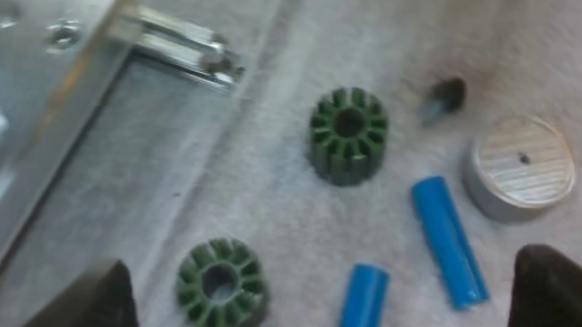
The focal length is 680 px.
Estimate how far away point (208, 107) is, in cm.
38.2
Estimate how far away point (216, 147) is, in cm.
37.0
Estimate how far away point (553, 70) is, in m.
0.385
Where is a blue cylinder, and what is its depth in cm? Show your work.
Position in the image: (359, 319)
Edge pixels: (343, 307), (380, 314)
Size in the image = sqrt((380 - 343)^2 + (314 - 307)^2) = 38 px
True size: about 1.7 cm
Distance from the camera = focal length * true size / size in the image = 680 * 1.7 / 38 = 30.4 cm
